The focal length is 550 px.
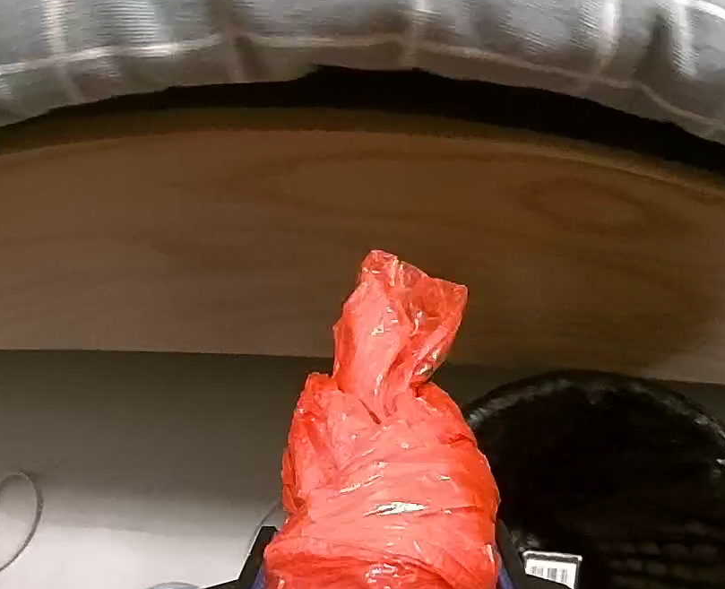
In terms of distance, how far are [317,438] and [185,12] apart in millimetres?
109

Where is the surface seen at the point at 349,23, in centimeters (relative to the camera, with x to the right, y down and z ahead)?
(-0.3, -6.6, 12.2)

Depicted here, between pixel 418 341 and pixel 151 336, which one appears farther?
pixel 151 336

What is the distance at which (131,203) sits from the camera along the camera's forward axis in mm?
204

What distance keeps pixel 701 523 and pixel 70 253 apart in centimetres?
41.8

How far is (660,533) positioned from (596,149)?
12.48 inches

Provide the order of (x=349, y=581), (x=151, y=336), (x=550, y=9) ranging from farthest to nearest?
(x=151, y=336)
(x=550, y=9)
(x=349, y=581)

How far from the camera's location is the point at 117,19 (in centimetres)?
12.2

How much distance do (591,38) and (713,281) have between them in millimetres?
161

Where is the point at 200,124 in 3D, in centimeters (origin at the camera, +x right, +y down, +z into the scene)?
(-5.4, -5.9, 17.5)

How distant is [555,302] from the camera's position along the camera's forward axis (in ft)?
0.842

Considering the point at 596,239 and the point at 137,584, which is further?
the point at 137,584

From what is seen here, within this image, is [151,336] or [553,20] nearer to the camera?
[553,20]

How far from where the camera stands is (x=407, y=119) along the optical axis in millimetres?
177

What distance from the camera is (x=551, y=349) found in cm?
29.7

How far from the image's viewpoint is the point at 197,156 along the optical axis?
7.28 inches

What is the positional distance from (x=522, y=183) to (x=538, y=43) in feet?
0.240

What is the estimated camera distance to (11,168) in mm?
181

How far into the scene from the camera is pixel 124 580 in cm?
45.4

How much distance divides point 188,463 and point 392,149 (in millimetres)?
446

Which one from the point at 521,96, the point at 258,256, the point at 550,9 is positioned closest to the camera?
the point at 550,9

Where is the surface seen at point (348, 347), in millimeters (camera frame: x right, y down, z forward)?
(-3, 13, 132)

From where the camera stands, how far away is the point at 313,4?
118 mm
